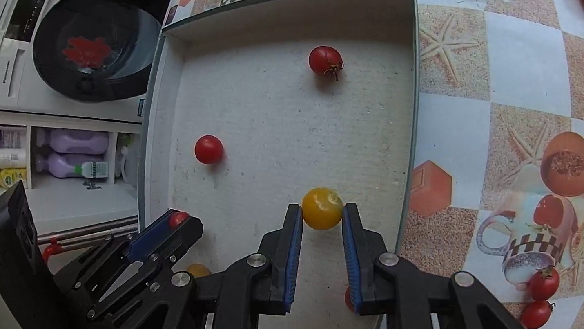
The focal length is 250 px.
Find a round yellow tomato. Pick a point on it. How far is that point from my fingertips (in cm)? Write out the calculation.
Where the fingertips would meet: at (322, 218), depth ~ 12.9 cm
Round yellow tomato: at (322, 208), depth ~ 12.6 cm
Ahead = object depth - fingertip depth = 12.6 - 12.9 = -0.3 cm
Right of the fingertips ~ 0.0 cm
Down from the fingertips ~ -0.6 cm
Distance = sqrt(ahead**2 + right**2 + down**2) = sqrt((-0.3)**2 + 0.0**2 + (-0.6)**2) = 0.7 cm
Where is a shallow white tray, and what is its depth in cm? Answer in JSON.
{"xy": [286, 123], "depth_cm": 16.3}
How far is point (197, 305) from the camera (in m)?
0.060
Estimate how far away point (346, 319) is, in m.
0.144
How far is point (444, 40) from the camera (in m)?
0.132
